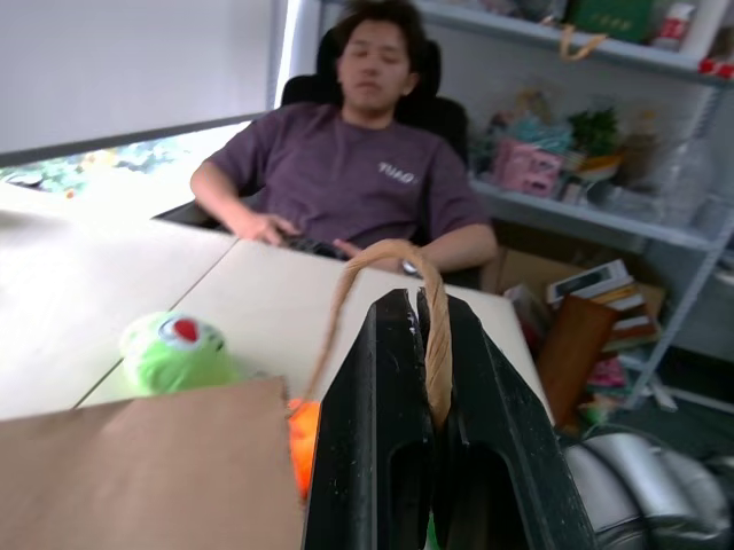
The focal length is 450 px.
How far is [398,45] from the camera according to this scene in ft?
3.24

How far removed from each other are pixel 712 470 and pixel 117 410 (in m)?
0.34

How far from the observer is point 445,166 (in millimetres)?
1018

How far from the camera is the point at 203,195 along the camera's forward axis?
976 millimetres

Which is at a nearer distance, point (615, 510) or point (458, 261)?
point (615, 510)

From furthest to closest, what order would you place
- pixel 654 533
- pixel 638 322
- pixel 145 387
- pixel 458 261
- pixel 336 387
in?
pixel 638 322
pixel 458 261
pixel 145 387
pixel 654 533
pixel 336 387

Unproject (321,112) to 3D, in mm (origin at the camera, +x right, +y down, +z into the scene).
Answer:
(-107, -387, 1078)

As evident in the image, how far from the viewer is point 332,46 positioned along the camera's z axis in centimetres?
111.9

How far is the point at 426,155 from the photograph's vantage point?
1020mm

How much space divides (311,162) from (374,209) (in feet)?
0.60

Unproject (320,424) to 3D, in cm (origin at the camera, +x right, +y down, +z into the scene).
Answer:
(-0.7, 2.1, 6.4)

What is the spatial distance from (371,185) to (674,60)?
97.0cm

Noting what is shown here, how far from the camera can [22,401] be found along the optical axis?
33.4 cm

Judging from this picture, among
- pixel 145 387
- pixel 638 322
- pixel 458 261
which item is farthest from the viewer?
pixel 638 322

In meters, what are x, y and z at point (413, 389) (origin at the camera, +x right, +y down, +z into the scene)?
(0.007, 0.016, 0.064)

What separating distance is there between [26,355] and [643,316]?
1.43 metres

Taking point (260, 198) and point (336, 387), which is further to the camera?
point (260, 198)

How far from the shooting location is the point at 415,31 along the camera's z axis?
3.317 ft

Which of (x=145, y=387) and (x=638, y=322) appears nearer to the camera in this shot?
(x=145, y=387)

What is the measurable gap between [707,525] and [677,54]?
1424 mm

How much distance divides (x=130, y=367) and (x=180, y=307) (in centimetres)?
15.2

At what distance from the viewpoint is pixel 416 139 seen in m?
1.04

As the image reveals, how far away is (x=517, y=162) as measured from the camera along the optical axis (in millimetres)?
1418
